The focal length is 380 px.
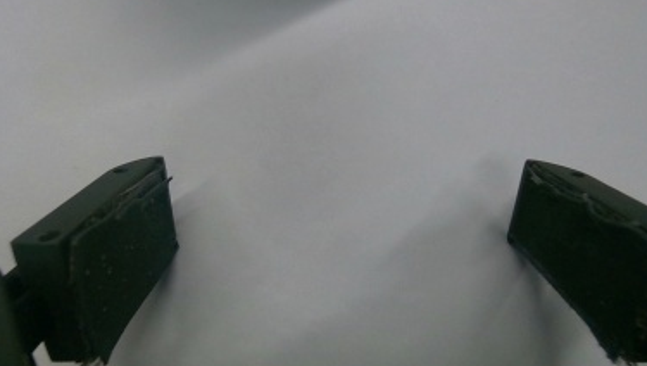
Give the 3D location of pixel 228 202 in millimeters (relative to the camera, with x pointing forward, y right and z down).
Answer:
(100, -25, 5)

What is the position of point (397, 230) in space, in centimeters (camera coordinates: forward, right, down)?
(9.9, 2.0, 1.3)

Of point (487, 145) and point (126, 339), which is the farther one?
point (487, 145)

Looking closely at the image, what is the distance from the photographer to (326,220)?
3.91 inches

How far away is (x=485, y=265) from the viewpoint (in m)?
0.096

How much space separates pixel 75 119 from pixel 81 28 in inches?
1.48

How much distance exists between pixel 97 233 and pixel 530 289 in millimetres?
97

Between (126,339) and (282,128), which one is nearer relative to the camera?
(126,339)

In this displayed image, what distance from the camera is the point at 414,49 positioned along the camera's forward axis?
0.412 feet

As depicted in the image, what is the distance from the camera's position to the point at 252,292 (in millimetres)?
91

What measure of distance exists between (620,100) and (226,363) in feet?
0.454

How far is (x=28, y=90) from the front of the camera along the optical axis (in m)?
0.113

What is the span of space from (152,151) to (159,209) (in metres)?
0.033

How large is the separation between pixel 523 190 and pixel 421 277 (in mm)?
32

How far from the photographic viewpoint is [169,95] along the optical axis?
0.114m

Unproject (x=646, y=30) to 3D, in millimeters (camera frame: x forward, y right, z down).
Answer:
(132, 113, -53)

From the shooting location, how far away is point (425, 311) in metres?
0.091

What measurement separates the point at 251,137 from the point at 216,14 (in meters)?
0.052

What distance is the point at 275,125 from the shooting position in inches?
4.37

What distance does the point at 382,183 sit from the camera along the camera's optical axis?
0.342ft

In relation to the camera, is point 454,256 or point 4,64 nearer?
point 454,256
